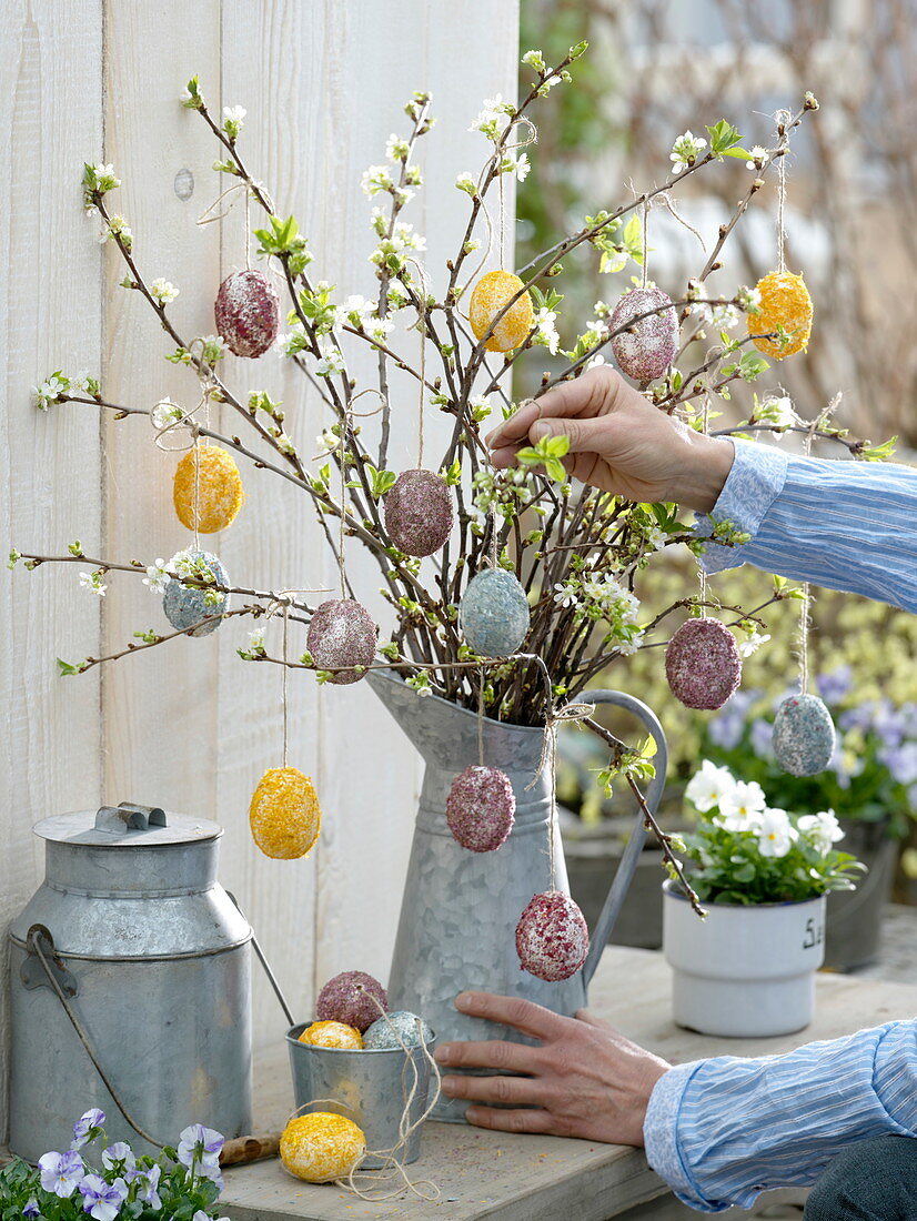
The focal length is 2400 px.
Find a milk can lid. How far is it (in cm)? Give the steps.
Position in the image: (126, 828)
Edges: (33, 828), (221, 828)
Span in pixels = 221 - 33 = 188 px
Actual span ≈ 11.8 cm
Depth = focal length * actual span / span in pixels = 2400 * 11.8 / 188 = 150.6 cm
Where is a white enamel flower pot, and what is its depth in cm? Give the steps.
Position in the image: (743, 965)
Edges: (665, 957), (817, 969)
Span in pixels = sqrt((817 - 665)^2 + (969 - 957)^2) = 152 px
Actual span ≈ 11.5 cm
Depth = focal length * actual span / span in pixels = 2400 * 11.5 / 152 = 181.6 cm
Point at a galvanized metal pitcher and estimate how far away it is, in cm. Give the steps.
Position in the image: (486, 884)
Edges: (461, 1119), (501, 723)
Span in pixels = sqrt((501 - 461)^2 + (1119 - 723)^2) = 398 px
Actual span ≈ 26.9 cm
Depth = focal length * actual span / span in pixels = 2400 * 26.9 / 398 = 162.2 cm
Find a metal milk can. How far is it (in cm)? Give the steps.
Position in the image: (129, 986)
Edges: (123, 1139), (133, 805)
Span in pixels = sqrt((133 - 123)^2 + (1139 - 805)^2) = 334 px
Actual span ≈ 20.8 cm
Depth = focal length * actual span / span in pixels = 2400 * 20.8 / 334 = 149.5 cm
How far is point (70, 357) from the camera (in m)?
1.57
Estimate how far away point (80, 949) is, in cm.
147.6
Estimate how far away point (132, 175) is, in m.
1.61
